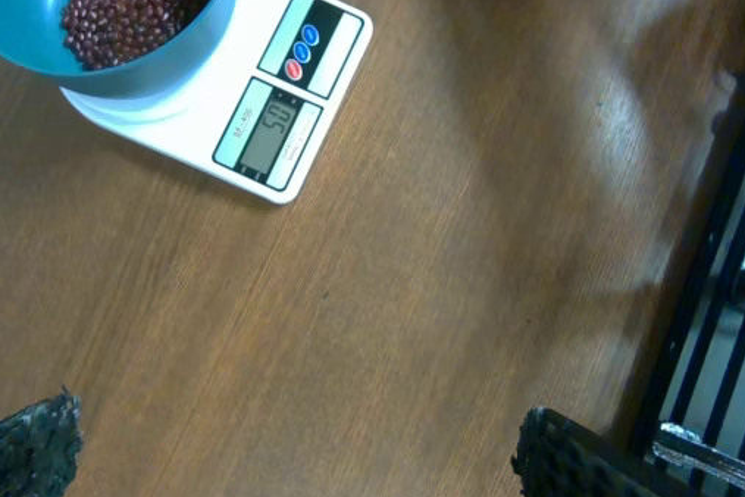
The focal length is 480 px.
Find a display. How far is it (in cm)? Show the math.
Location: (271, 133)
Opposite edges: (253, 168), (284, 103)
Apparent size = √((284 - 253)² + (168 - 103)²) = 72 px
True size ≈ 5.1 cm
Distance = focal length · true size / apparent size = 480 · 5.1 / 72 = 34.0 cm
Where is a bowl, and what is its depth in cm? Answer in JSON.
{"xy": [13, 22], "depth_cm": 29.6}
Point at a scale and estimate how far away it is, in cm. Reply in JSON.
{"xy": [241, 122], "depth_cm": 33.1}
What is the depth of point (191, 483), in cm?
31.4
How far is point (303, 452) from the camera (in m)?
0.31
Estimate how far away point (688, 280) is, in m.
0.31
